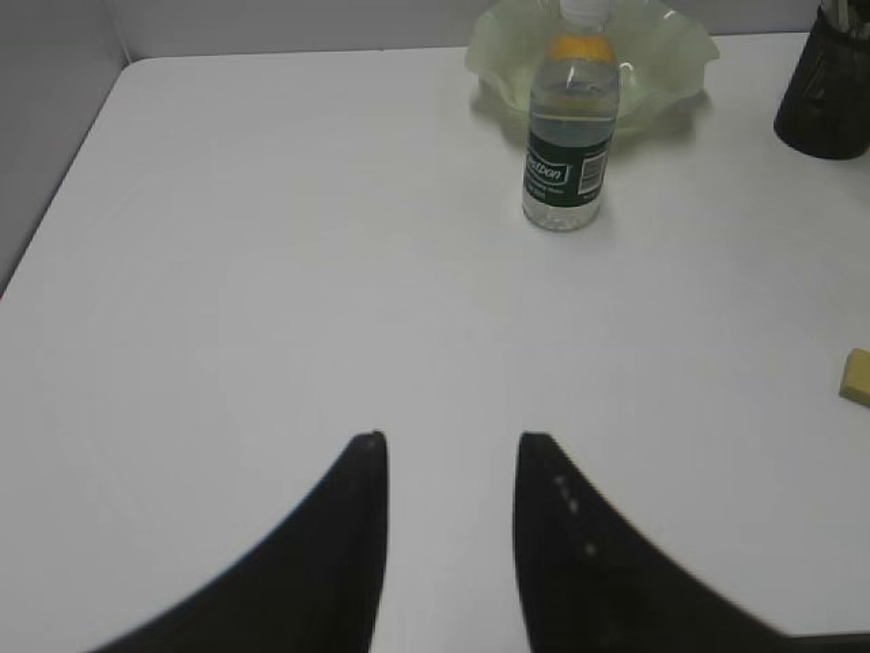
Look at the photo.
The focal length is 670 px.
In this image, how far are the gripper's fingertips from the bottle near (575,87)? It's 35.4cm.
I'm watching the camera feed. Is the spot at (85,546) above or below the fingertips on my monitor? In the picture, the spot at (85,546) is below the fingertips.
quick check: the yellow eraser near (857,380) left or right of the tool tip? The yellow eraser near (857,380)? right.
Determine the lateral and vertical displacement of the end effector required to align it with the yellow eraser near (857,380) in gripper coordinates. Go 24.4cm to the right and 11.2cm down.
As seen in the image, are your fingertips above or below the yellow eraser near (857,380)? The fingertips appear below the yellow eraser near (857,380) in the image.
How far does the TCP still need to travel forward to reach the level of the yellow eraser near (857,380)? The yellow eraser near (857,380): 25.4cm.
